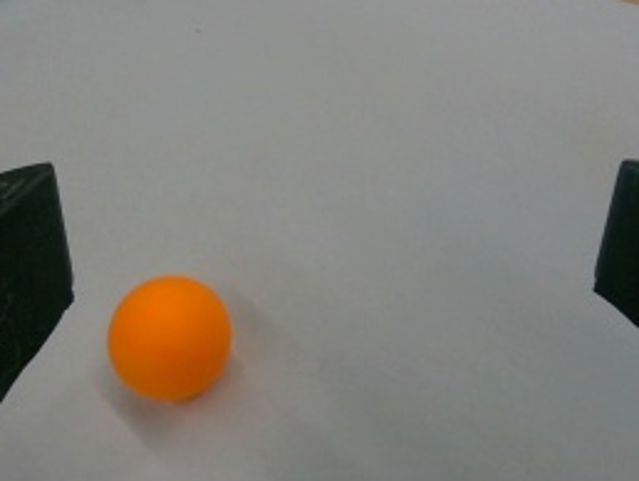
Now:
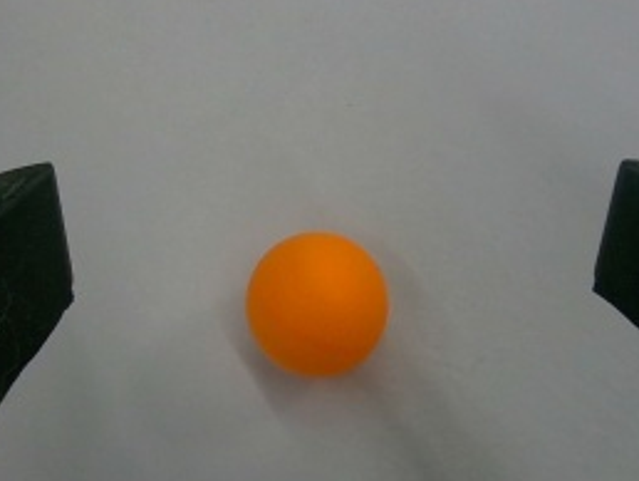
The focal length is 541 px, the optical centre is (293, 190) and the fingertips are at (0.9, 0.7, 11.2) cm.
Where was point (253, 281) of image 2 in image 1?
[112, 323]
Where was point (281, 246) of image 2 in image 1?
[135, 290]
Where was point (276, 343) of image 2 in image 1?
[135, 371]
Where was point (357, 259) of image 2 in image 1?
[201, 292]
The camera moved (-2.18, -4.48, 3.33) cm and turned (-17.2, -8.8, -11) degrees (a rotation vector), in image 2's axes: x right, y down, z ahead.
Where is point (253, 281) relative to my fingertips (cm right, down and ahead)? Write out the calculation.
Match in image 1: (112, 323)
Lens distortion: small
Corrected for the turn = (112, 323) rotated by (17.2, 8.8, 11) degrees = (198, 130)
Shift in y = 130 - 281 = -151 px
Pixels from centre = 130 - 190 = -60 px
Depth = (focal length * move down - pixels from centre * move ahead) / shift = (541 * (-4.48) - (-60) * 3.33) / (-151) = (-2423.68 - (-199.8)) / (-151) = -2223.88 / (-151) = 14.7 cm
Right of the camera = (x - centre x) * depth / focal length = (253 - 293) * 14.7 / 541 = -1.1 cm
Down from the camera = (y - centre y) * depth / focal length = (281 - 190) * 14.7 / 541 = 2.5 cm
Offset = (right, down, depth) - fingertips = (-1.1, 2.5, 14.7) - (0.9, 0.7, 11.2) = (-2.0, 1.8, 3.5) cm
Is that point where the fingertips would close? no
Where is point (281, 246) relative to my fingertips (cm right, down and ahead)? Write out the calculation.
Match in image 1: (135, 290)
Lens distortion: small
Corrected for the turn = (135, 290) rotated by (17.2, 8.8, 11) degrees = (222, 103)
Shift in y = 103 - 246 = -143 px
Pixels from centre = 103 - 190 = -87 px
Depth = (focal length * move down - pixels from centre * move ahead) / shift = (541 * (-4.48) - (-87) * 3.33) / (-143) = (-2423.68 - (-289.71)) / (-143) = -2133.97 / (-143) = 14.9 cm
Right of the camera = (x - centre x) * depth / focal length = (281 - 293) * 14.9 / 541 = -0.3 cm
Down from the camera = (y - centre y) * depth / focal length = (246 - 190) * 14.9 / 541 = 1.5 cm
Offset = (right, down, depth) - fingertips = (-0.3, 1.5, 14.9) - (0.9, 0.7, 11.2) = (-1.2, 0.8, 3.7) cm
Is that point where the fingertips would close? no
